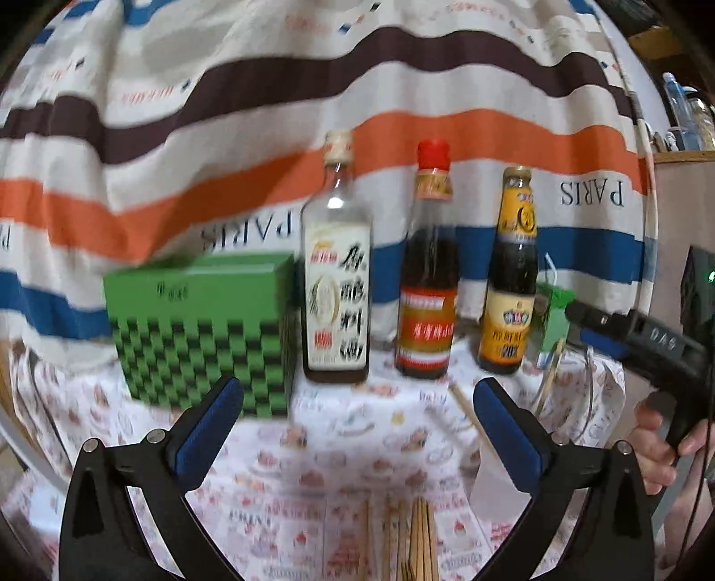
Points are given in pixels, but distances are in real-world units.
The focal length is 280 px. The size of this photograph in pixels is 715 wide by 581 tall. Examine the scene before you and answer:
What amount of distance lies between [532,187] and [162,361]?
451 mm

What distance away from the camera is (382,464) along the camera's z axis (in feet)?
0.91

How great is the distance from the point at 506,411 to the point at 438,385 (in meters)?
0.21

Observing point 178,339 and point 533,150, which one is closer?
point 178,339

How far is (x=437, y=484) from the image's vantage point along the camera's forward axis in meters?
0.29

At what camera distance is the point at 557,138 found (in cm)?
26.6

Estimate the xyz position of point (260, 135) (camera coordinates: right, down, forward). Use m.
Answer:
(-0.103, -0.176, 0.247)

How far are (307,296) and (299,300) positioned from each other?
0.044 ft

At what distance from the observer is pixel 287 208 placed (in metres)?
0.32

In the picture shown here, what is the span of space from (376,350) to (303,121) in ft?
0.98

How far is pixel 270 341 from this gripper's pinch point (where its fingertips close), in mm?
97

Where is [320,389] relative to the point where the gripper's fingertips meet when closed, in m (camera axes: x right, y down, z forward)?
(-0.036, 0.057, 0.137)

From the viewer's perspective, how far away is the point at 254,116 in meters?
0.23

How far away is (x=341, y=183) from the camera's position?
24.4 cm

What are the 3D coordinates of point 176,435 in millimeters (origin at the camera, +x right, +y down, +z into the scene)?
(-54, 41, 62)

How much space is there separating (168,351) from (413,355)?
0.24 meters

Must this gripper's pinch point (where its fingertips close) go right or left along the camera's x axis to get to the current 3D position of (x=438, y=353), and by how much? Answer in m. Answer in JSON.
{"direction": "right", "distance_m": 0.089}

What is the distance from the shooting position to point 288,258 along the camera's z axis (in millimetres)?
253

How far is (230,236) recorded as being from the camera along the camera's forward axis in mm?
317

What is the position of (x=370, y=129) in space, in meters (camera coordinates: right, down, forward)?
(0.016, -0.179, 0.251)

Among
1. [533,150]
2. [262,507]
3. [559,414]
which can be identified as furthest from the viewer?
[559,414]

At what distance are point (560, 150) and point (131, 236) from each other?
0.57 metres

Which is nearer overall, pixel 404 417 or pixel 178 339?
pixel 178 339

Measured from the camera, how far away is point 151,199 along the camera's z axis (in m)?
0.22

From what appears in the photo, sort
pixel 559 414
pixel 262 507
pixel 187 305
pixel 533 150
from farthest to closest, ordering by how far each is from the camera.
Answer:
pixel 559 414 → pixel 533 150 → pixel 262 507 → pixel 187 305

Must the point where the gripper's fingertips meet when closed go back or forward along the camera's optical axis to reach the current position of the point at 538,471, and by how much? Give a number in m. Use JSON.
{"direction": "back", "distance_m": 0.079}
